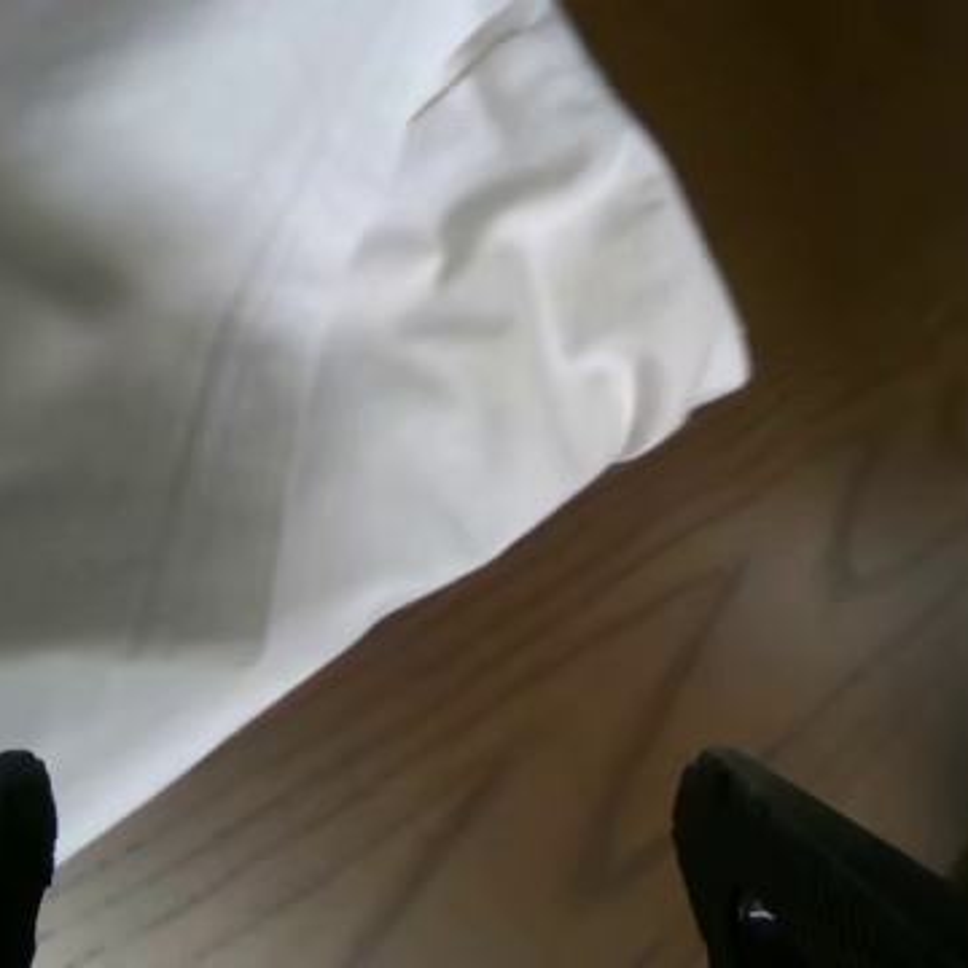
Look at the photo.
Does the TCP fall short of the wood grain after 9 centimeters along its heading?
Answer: yep
